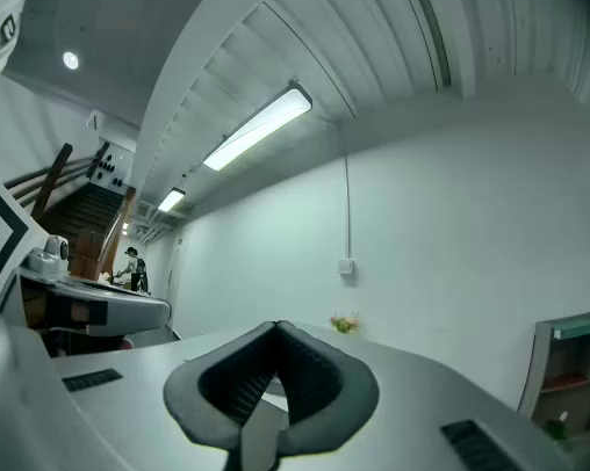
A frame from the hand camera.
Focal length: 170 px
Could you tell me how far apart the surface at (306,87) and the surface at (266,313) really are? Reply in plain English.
Measured point to point, the surface at (306,87) and the surface at (266,313) are 178.0 cm apart.
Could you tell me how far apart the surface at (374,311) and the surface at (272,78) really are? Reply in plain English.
Measured point to point, the surface at (374,311) and the surface at (272,78) are 168.8 cm apart.
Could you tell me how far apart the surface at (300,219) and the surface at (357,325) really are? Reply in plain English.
Measured point to point, the surface at (300,219) and the surface at (357,325) are 85.5 cm apart.
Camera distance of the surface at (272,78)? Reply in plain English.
The z-distance from the camera to the surface at (272,78) is 105.6 cm.
